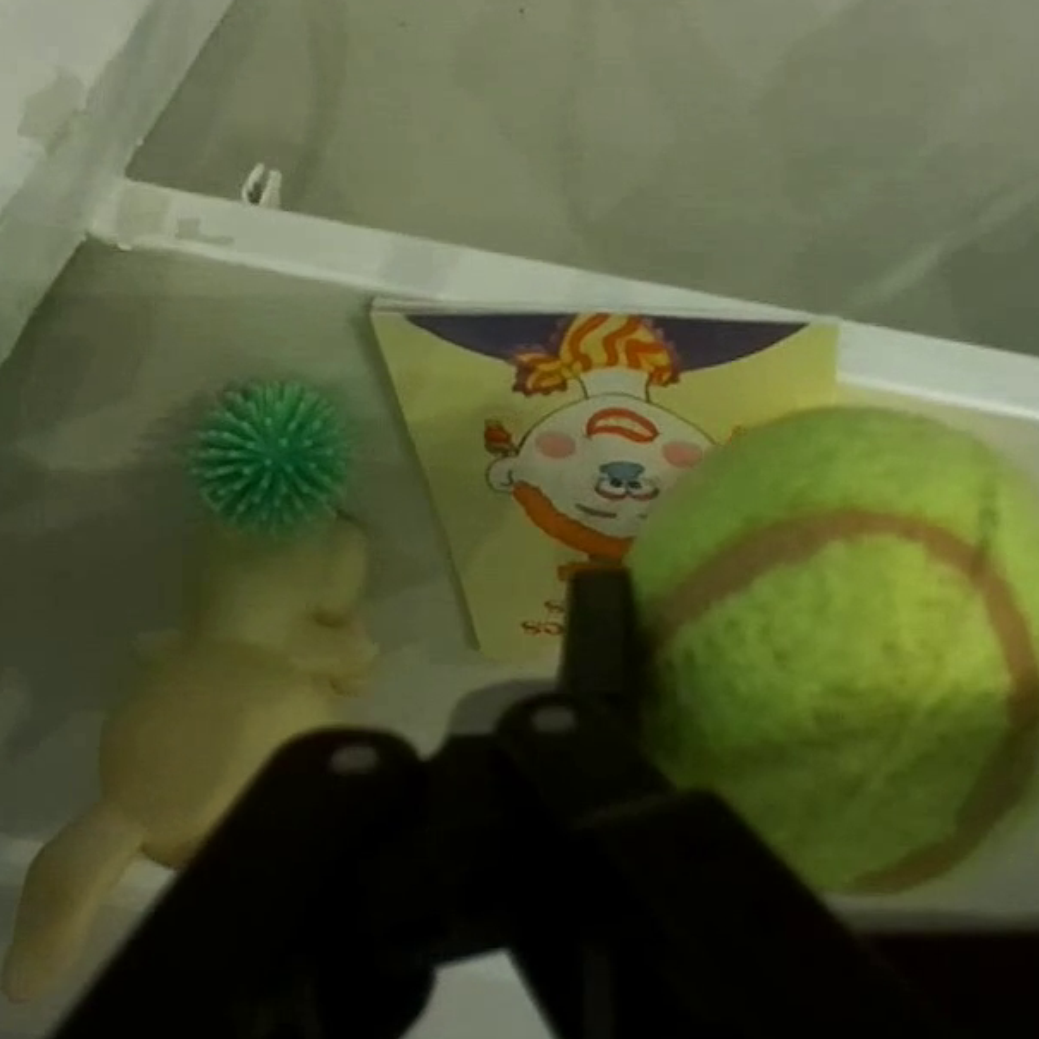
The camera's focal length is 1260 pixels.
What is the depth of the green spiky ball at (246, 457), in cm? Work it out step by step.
Actual size ~ 3.6 cm
Opposite edges: (191, 457), (349, 457)
Size in the image = 349 - 191 = 158 px
Depth = focal length * actual size / size in the image = 1260 * 3.6 / 158 = 28.7 cm
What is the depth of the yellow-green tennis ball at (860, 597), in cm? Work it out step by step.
Actual size ~ 6.2 cm
Opposite edges: (845, 407), (885, 889)
Size in the image = sqrt((885 - 845)**2 + (889 - 407)**2) = 484 px
Depth = focal length * actual size / size in the image = 1260 * 6.2 / 484 = 16.1 cm
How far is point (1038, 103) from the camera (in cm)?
51.9
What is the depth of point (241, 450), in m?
0.29
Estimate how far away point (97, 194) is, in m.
0.28
